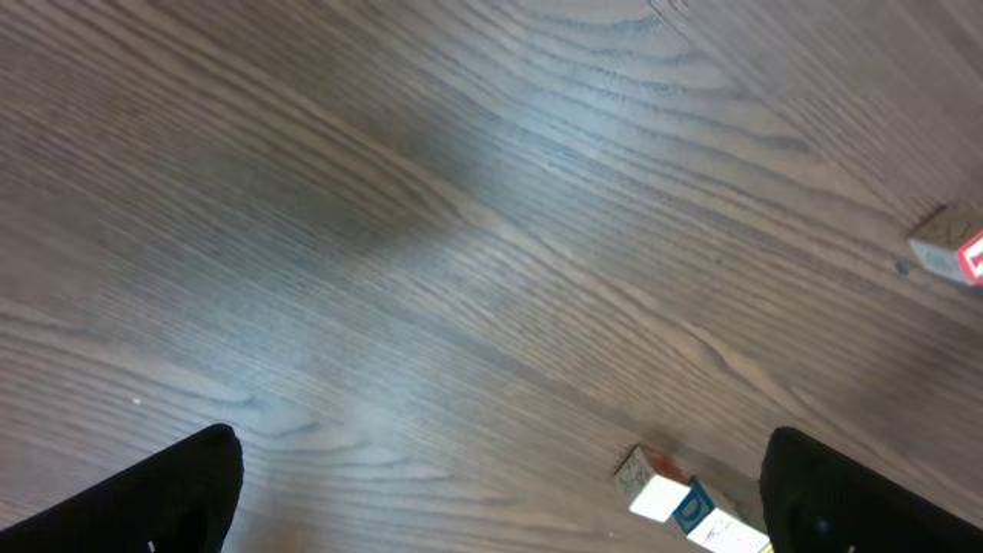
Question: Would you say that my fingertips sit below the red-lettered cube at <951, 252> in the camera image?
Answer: Yes

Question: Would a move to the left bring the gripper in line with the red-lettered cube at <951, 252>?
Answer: No

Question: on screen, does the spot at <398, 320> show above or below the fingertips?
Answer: Above

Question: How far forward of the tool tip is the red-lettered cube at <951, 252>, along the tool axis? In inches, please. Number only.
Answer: 7.4

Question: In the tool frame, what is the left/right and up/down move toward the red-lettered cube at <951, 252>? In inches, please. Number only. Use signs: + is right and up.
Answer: (10.2, -1.5)

